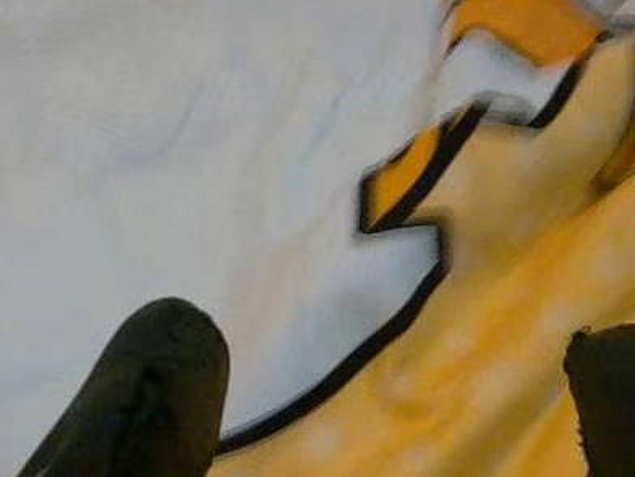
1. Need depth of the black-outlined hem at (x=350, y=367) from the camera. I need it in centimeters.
19.5 cm.
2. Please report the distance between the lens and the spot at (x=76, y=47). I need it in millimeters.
385 mm.
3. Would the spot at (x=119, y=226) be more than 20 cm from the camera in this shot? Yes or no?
Yes.
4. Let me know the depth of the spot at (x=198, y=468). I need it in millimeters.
83 mm.
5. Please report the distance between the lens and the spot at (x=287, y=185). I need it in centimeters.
29.4 cm.
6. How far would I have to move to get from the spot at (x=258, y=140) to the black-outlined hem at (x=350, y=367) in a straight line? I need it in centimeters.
15.2 cm.
